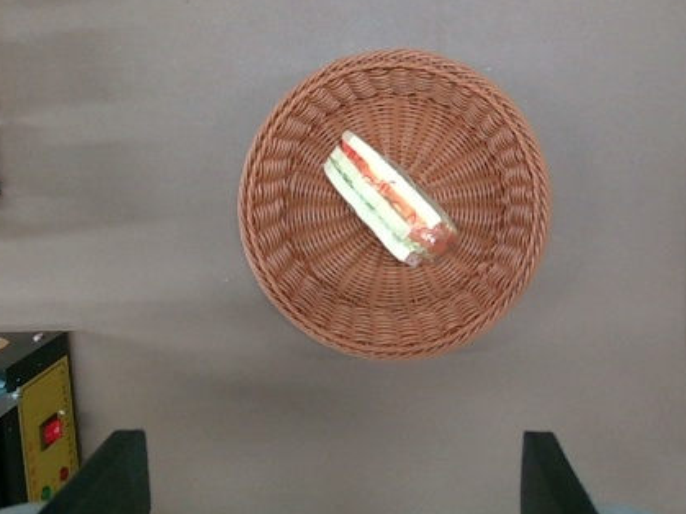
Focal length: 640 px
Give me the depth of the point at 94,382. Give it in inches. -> 26.3in
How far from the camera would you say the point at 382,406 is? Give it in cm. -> 65.7cm
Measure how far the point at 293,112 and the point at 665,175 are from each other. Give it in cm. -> 36.6cm
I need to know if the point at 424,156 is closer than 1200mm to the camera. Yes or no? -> Yes
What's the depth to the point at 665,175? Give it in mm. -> 601mm
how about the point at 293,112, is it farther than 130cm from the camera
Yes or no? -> No
